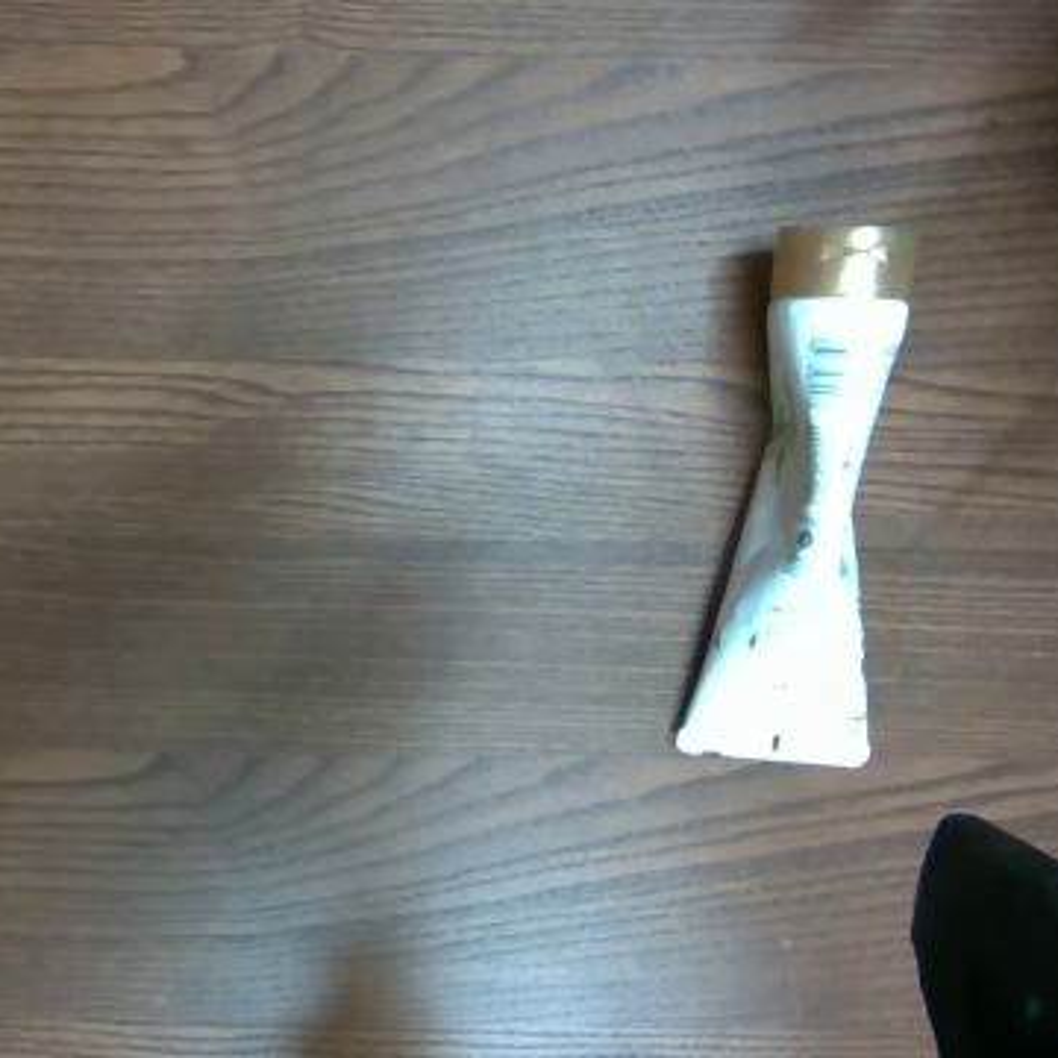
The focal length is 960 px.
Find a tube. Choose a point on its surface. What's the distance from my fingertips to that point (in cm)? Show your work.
Where the fingertips would meet: at (391, 870), depth ~ 9.5 cm
Tube: at (780, 700), depth ~ 37.4 cm
Ahead = object depth - fingertip depth = 37.4 - 9.5 = 27.9 cm
Right of the fingertips ~ 15.0 cm
Down from the fingertips ~ 3.3 cm
Straight-line distance = sqrt(ahead**2 + right**2 + down**2) = sqrt(27.9**2 + 15.0**2 + 3.3**2) = 31.8 cm
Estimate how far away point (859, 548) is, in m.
0.40
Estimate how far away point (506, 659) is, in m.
0.40
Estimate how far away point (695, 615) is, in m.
0.40
